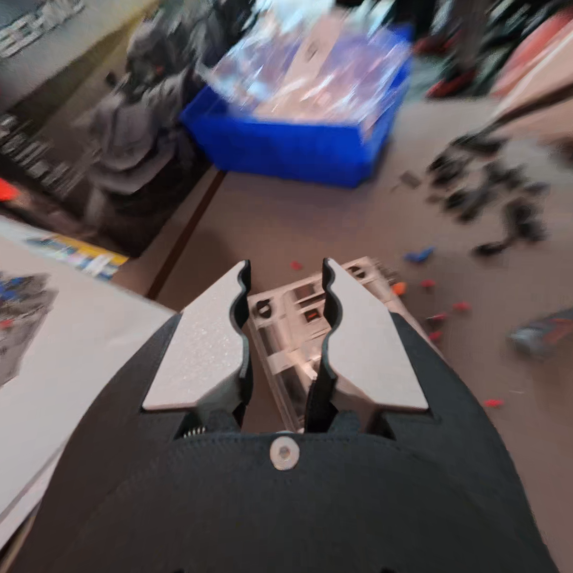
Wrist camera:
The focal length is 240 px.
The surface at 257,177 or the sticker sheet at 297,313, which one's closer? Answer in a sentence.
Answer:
Of the two, the sticker sheet at 297,313 and the surface at 257,177, the one nearest the camera is the sticker sheet at 297,313.
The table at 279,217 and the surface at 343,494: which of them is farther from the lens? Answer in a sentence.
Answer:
Of the table at 279,217 and the surface at 343,494, the one sitting further away is the table at 279,217.
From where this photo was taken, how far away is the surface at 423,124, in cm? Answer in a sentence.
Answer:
The photo places the surface at 423,124 at a depth of 39.6 cm.
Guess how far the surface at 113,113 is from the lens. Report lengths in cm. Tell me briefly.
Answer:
The surface at 113,113 sits 29.7 cm from the camera.
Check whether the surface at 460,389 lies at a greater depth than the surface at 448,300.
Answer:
No
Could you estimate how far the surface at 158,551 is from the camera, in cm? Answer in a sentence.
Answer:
The surface at 158,551 has a depth from the camera of 3.8 cm.
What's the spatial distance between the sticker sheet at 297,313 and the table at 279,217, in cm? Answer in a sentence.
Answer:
The distance separating the sticker sheet at 297,313 and the table at 279,217 is roughly 16.6 cm.
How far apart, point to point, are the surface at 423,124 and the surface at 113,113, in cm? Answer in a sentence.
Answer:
A string stretched from the surface at 423,124 to the surface at 113,113 would measure 45.4 cm.
